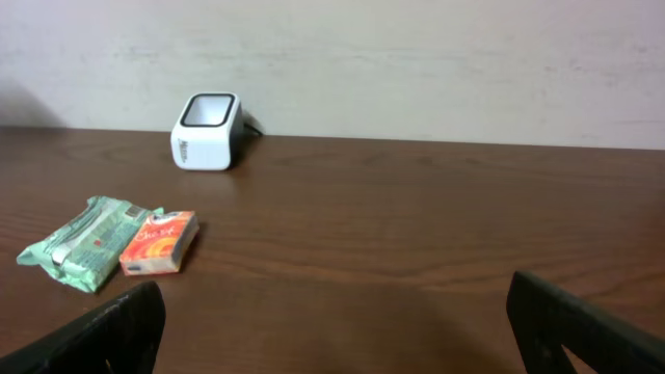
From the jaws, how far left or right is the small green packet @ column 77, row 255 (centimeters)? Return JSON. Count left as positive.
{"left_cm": 23.5}
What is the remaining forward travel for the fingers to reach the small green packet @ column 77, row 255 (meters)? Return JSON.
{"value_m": 0.181}
